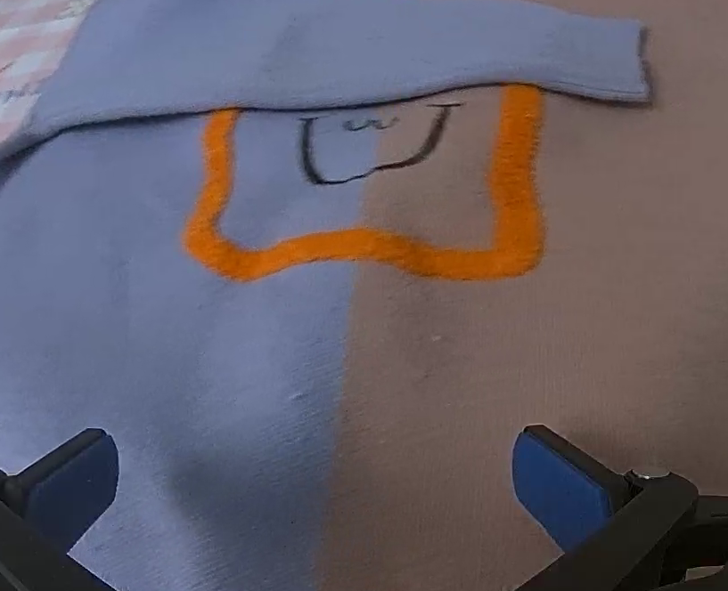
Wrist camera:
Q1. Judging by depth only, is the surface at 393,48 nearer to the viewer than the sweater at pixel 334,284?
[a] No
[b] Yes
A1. [a]

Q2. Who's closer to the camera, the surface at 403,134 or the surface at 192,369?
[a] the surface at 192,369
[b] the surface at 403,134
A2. [a]

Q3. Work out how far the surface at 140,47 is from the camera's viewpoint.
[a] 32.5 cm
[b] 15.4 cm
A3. [a]

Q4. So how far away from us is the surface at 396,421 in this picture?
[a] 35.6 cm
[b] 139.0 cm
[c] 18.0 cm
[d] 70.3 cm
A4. [c]

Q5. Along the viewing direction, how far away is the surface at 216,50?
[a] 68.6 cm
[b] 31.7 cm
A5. [b]

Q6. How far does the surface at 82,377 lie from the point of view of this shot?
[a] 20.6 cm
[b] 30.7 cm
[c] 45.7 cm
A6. [a]

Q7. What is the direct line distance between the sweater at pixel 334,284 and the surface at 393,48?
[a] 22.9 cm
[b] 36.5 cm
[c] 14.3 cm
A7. [c]

